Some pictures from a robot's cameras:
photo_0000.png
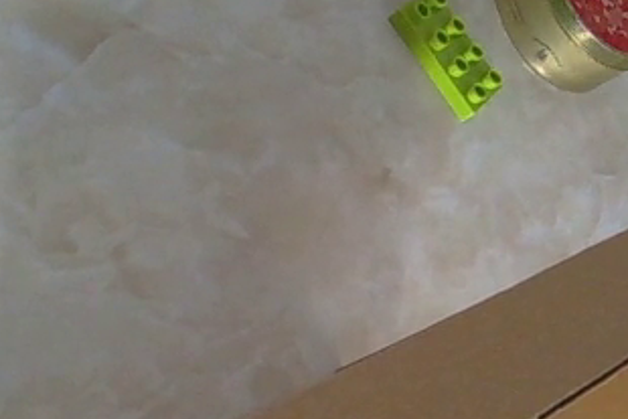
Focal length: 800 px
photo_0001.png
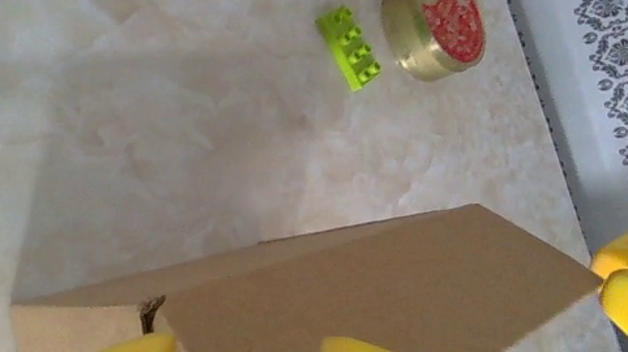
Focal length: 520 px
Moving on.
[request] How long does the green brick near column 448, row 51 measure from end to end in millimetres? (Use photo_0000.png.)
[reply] about 61 millimeters
